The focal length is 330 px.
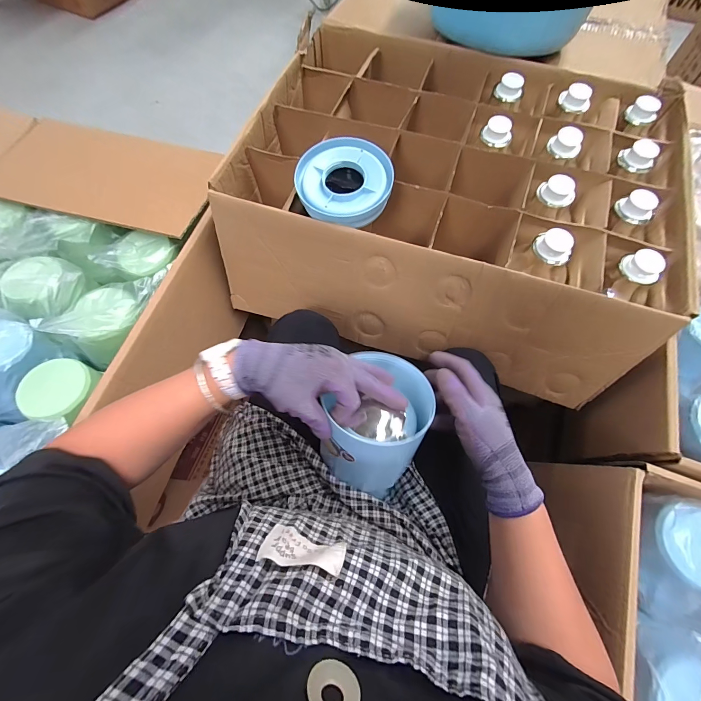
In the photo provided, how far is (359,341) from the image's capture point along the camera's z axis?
2.073 feet

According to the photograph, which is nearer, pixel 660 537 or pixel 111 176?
pixel 660 537

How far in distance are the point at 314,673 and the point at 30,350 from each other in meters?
0.588

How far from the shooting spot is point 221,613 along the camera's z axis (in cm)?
19.0

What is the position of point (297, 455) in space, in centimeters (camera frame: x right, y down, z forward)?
(-7.4, 15.0, 47.1)

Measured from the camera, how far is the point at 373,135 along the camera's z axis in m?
0.584

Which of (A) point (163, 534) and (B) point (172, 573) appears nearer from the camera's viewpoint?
(B) point (172, 573)

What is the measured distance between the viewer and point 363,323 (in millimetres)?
592

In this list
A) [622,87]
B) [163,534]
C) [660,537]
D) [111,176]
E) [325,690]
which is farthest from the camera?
[111,176]

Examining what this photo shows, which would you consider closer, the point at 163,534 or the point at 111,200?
the point at 163,534

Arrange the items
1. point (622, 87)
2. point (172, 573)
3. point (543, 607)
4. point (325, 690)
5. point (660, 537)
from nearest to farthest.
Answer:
1. point (325, 690)
2. point (172, 573)
3. point (543, 607)
4. point (660, 537)
5. point (622, 87)

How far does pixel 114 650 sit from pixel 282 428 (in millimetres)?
308

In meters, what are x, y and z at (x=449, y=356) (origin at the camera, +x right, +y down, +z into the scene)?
(0.125, 0.008, 0.415)

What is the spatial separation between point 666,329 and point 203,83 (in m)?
2.426

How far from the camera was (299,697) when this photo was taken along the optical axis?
0.537 ft

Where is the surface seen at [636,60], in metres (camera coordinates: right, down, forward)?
(0.583, -0.588, 0.677)

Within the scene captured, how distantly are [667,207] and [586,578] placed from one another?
21.89 inches

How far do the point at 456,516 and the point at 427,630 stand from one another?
28.0cm

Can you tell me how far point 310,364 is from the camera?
1.099 feet

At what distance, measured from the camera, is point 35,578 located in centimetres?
18.3

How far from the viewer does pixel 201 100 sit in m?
1.879

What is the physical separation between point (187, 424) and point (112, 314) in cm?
26.4

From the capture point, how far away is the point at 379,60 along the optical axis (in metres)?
0.686
